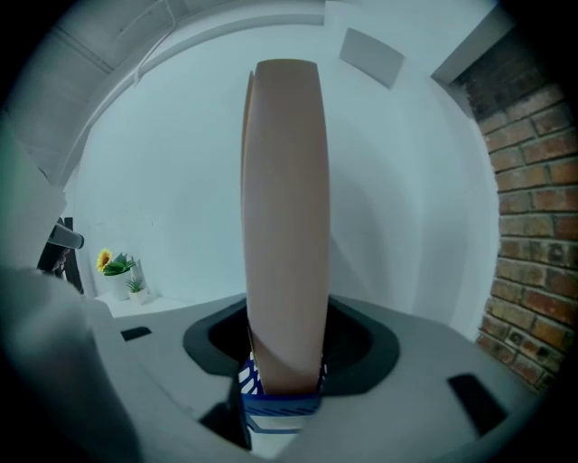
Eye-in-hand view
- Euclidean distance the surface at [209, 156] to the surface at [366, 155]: 41.8 centimeters.
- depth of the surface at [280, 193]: 6.7 centimeters.
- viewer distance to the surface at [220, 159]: 31.6 centimeters.
